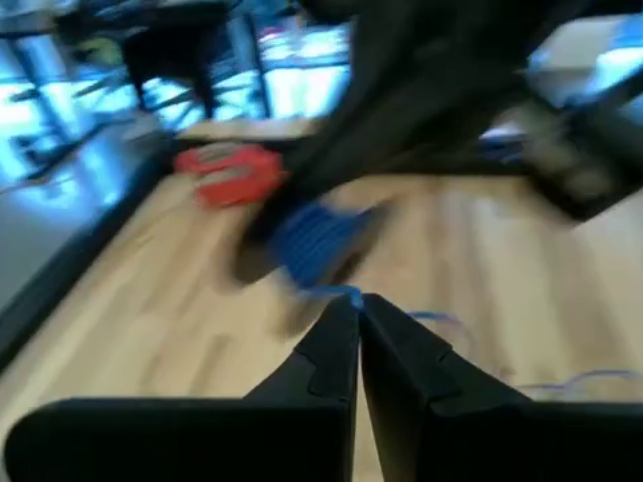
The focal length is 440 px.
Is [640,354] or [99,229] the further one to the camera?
[99,229]

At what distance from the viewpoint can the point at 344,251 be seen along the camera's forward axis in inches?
6.19

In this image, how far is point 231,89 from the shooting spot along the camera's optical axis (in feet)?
8.081

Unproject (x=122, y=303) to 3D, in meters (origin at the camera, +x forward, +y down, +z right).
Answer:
(0.448, 0.066, -0.209)

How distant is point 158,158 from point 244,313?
35.6cm

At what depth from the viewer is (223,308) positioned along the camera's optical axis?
429 mm

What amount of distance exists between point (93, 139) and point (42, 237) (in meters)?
1.101

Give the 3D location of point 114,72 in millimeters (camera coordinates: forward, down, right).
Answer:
(3034, -1194, -1472)

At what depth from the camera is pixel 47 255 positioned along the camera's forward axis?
1.916 m

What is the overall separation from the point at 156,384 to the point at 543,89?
353 mm

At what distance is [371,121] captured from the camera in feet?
0.527

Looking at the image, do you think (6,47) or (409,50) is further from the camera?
(6,47)

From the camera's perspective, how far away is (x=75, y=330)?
42.6 centimetres

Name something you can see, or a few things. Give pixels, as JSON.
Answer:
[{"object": "cord", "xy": [354, 296]}]

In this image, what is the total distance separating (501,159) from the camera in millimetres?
546

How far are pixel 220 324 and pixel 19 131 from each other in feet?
11.111

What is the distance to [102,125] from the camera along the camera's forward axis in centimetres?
304.5

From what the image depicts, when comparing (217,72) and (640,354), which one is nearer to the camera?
(640,354)
